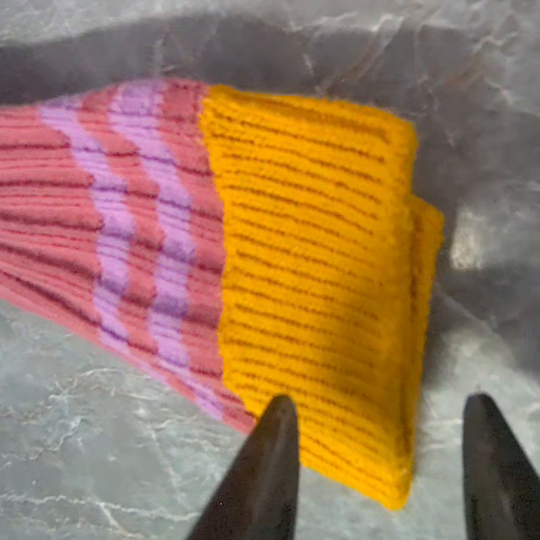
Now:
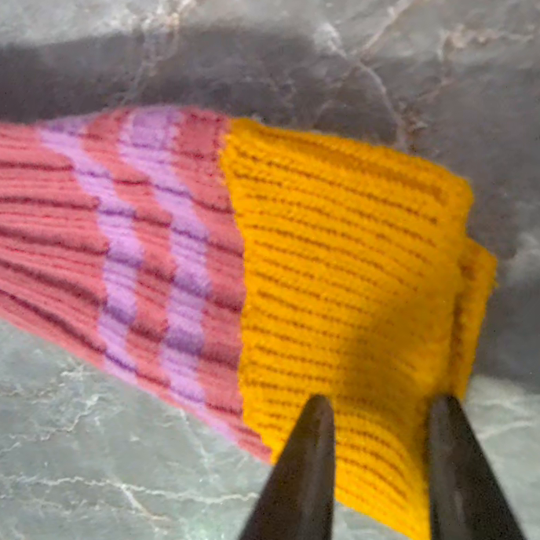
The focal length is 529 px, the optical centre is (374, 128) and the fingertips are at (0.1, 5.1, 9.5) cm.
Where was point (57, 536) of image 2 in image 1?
out of view
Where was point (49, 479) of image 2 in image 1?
[36, 498]
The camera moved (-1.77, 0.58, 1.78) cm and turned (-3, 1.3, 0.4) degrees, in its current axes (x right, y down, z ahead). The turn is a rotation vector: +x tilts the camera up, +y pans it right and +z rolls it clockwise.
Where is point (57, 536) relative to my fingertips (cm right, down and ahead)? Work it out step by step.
Match in image 1: out of view, so can't triangulate
Depth ≈ 19.9 cm
Right of the camera ≈ -12.0 cm
Down from the camera ≈ 14.4 cm
From the fingertips = (right, down, depth) − fingertips = (-12.0, 14.4, 19.9) − (0.1, 5.1, 9.5) = (-12.1, 9.3, 10.4) cm
Between the fingers? no
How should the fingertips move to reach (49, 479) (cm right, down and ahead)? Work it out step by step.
Match in image 1: (36, 498)
Lens distortion: small, but non-square pixels can throw off triangulation
Depth ≈ 19.0 cm
Right of the camera ≈ -11.8 cm
Down from the camera ≈ 11.8 cm
From the fingertips = (right, down, depth) − fingertips = (-11.8, 11.8, 19.0) − (0.1, 5.1, 9.5) = (-11.9, 6.7, 9.5) cm
Between the fingers? no
